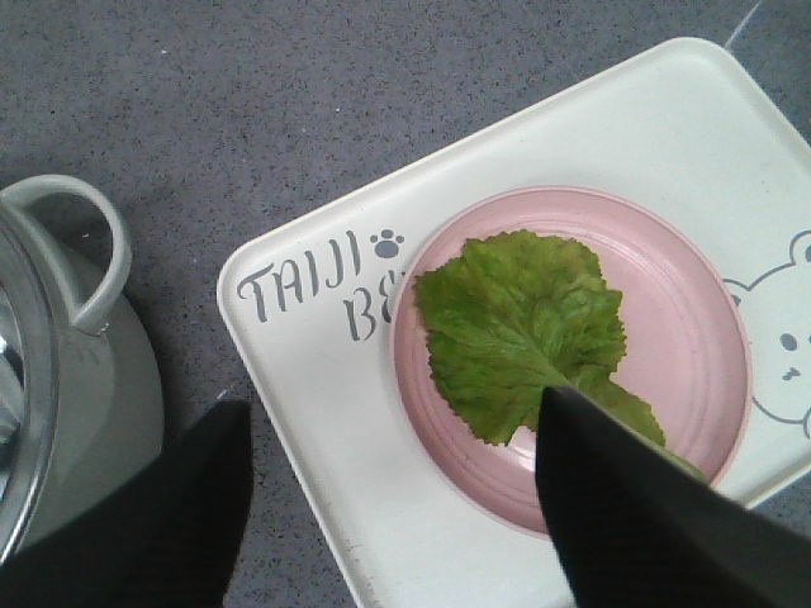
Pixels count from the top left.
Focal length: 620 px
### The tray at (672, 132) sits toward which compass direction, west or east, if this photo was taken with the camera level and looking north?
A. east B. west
A

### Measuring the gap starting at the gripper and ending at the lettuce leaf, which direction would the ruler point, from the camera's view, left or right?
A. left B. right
B

